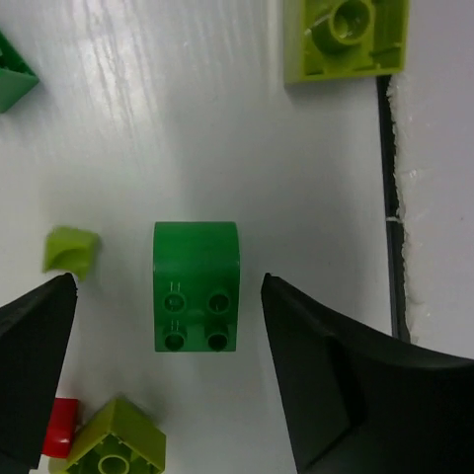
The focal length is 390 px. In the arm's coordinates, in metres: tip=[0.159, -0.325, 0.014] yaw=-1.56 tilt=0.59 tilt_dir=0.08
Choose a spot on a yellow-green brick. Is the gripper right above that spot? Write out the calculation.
Yellow-green brick: at (346, 36)
Going straight down, the gripper lands at: (166, 285)
Gap right in the picture ~ 0.058 m
Gap up in the picture ~ 0.086 m
Picture right, in the arm's axes = (cos(yaw), sin(yaw)) = (cos(-1.56), sin(-1.56)) = (0.011, -1.000)
Picture up, in the arm's axes = (-sin(yaw), cos(yaw)) = (1.000, 0.011)
Move = gap right * picture right + gap up * picture up = 0.058 * (0.011, -1.000) + 0.086 * (1.000, 0.011) = (0.087, -0.057) m
New position = tip + move = (0.159, -0.325) + (0.087, -0.057) = (0.246, -0.382) m
Length of the move = sqrt(0.087**2 + (-0.057)**2) = 0.104 m
Lined up (within 0.02 m)? 0.104 >= 0.02, so no
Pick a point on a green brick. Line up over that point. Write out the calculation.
Green brick: at (196, 285)
Going straight down, the gripper lands at: (166, 285)
Gap right in the picture ~ 0.011 m
Gap up in the picture ~ 0.004 m
Picture right, in the arm's axes = (cos(yaw), sin(yaw)) = (cos(-1.56), sin(-1.56)) = (0.011, -1.000)
Picture up, in the arm's axes = (-sin(yaw), cos(yaw)) = (1.000, 0.011)
Move = gap right * picture right + gap up * picture up = 0.011 * (0.011, -1.000) + 0.004 * (1.000, 0.011) = (0.004, -0.011) m
New position = tip + move = (0.159, -0.325) + (0.004, -0.011) = (0.163, -0.336) m
Length of the move = sqrt(0.004**2 + (-0.011)**2) = 0.012 m
Already lined up (within 0.02 m)? 0.012 < 0.02, so yes
